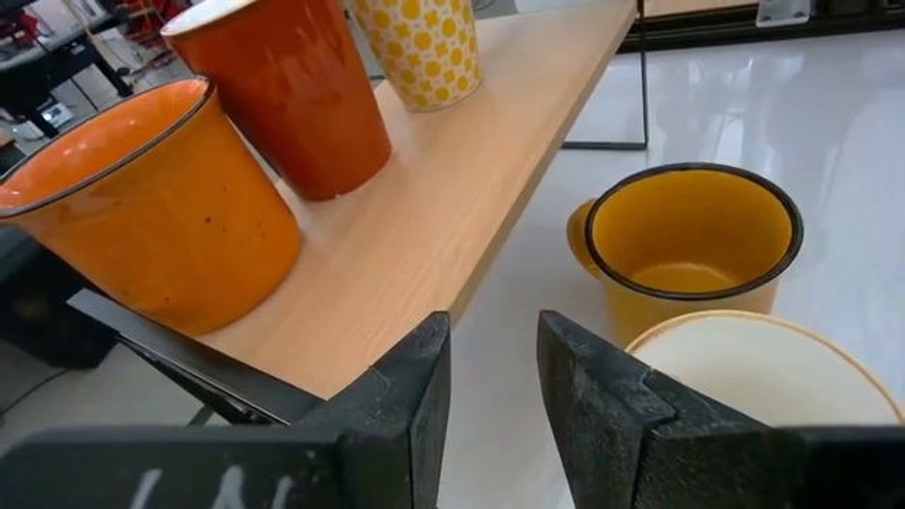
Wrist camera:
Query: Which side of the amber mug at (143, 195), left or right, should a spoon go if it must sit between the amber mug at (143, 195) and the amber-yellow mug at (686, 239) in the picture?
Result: right
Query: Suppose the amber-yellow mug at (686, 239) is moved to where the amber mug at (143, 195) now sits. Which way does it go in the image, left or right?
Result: left
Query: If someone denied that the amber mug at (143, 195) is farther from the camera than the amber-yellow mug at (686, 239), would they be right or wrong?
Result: right
